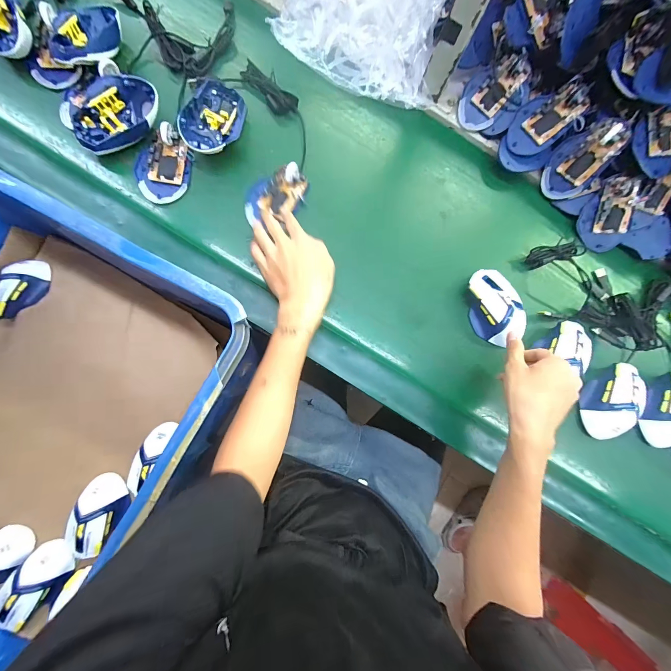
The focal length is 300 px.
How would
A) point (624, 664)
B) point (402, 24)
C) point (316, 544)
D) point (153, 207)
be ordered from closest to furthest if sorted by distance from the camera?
point (316, 544), point (153, 207), point (402, 24), point (624, 664)

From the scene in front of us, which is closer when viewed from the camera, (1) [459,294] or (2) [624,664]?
(1) [459,294]

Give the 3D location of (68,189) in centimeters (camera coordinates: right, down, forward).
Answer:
(-36.4, -19.8, 40.5)

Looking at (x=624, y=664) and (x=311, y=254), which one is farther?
(x=624, y=664)

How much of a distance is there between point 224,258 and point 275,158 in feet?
0.584

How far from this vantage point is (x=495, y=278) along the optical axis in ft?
1.462

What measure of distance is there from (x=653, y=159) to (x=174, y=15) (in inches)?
29.08

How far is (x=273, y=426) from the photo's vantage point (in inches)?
13.81

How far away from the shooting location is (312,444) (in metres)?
0.486

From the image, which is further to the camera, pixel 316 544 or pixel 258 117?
pixel 258 117

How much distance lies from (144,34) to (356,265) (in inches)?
18.55

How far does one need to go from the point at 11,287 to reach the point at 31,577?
0.443 meters

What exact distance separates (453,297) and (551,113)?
300 mm

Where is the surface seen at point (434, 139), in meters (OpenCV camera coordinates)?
(0.162, -0.320, 0.484)

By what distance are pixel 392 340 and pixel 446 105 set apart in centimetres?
39.7

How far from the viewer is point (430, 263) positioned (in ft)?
1.552

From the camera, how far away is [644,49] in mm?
397

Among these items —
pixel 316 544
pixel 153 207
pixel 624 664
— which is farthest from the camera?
pixel 624 664

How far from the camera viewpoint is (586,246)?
491 millimetres

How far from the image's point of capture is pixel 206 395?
1.077ft

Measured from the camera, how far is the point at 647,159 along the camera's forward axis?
42.0cm

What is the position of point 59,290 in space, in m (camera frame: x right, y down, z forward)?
(-0.492, -0.080, 0.529)

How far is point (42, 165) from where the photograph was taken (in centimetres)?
40.4
